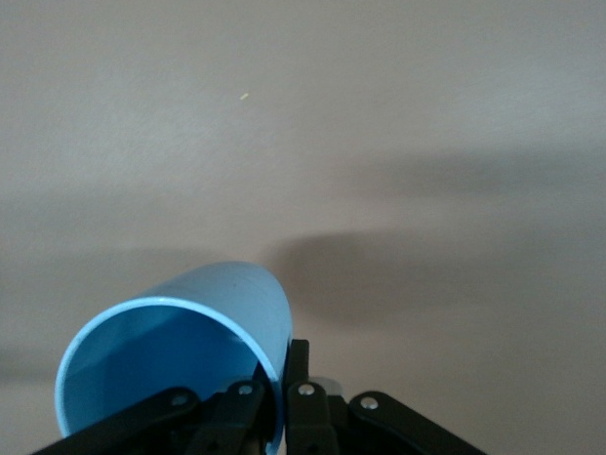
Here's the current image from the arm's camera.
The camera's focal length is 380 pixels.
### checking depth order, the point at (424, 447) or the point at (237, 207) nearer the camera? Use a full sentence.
Of the point at (424, 447) and the point at (237, 207), the one in front from the camera's view is the point at (424, 447).

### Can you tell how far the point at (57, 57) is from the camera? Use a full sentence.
The point at (57, 57) appears at a camera distance of 27.4 cm.

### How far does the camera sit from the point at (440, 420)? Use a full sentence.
The distance from the camera to the point at (440, 420) comes out to 31.0 cm.

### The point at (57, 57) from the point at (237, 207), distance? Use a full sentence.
The estimated distance from the point at (237, 207) to the point at (57, 57) is 16.7 cm.

